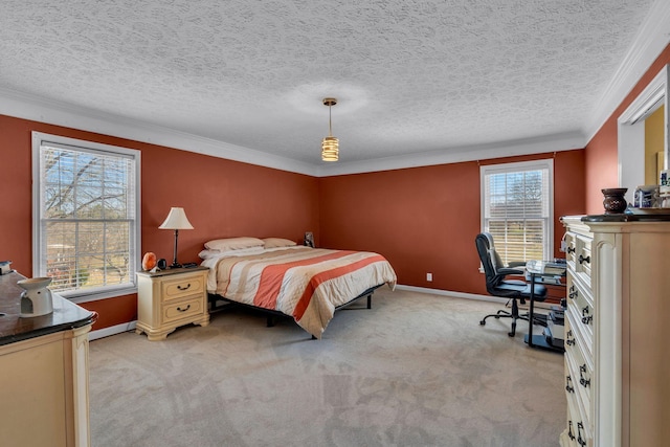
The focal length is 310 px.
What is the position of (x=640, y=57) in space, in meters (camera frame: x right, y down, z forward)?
(2.04, -1.11, 2.07)

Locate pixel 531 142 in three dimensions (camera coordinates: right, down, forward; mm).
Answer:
(2824, -1160, 4469)

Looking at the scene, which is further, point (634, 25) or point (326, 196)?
point (326, 196)

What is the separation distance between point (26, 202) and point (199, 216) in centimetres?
179

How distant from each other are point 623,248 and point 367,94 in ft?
7.70

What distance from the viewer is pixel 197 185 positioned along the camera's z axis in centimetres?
441

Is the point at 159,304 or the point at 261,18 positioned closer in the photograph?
the point at 261,18

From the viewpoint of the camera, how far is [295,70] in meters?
2.41

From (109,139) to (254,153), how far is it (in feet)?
6.80

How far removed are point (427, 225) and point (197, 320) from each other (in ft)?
12.6

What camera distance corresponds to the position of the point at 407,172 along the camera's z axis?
5562 mm

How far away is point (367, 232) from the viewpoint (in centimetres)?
606

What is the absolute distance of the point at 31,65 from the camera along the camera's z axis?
2.32 meters

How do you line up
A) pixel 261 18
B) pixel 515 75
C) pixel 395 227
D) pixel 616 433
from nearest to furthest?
pixel 616 433 < pixel 261 18 < pixel 515 75 < pixel 395 227

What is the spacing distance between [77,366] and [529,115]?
4.29m

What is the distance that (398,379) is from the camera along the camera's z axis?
8.21ft

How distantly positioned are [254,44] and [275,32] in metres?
0.20

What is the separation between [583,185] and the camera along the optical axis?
4195 millimetres

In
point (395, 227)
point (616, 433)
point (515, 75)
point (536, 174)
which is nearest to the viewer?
point (616, 433)

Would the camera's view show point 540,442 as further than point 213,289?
No

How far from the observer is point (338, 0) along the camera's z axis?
165cm

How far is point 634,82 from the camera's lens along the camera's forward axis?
2279 millimetres

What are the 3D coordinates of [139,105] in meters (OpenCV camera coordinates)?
(-1.98, -1.20, 3.15)
